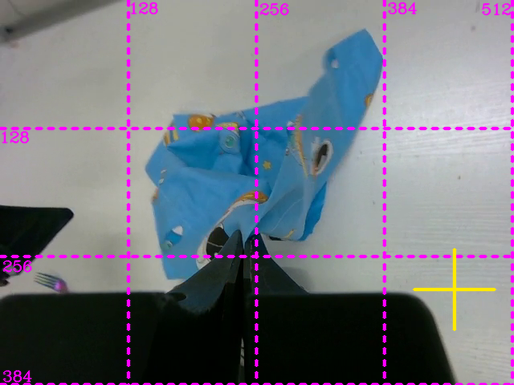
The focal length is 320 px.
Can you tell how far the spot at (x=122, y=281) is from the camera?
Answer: 49.7 centimetres
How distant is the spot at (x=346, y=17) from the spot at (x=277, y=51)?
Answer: 9.0 centimetres
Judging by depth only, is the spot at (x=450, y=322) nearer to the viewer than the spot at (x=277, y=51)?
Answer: yes
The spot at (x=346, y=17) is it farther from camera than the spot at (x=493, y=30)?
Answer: yes
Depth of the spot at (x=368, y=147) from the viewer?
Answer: 35.9 centimetres
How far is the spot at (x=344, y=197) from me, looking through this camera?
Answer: 36.6 centimetres
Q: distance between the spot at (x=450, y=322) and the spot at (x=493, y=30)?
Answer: 30.0 centimetres
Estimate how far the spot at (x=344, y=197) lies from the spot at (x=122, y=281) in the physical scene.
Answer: 36.5 centimetres
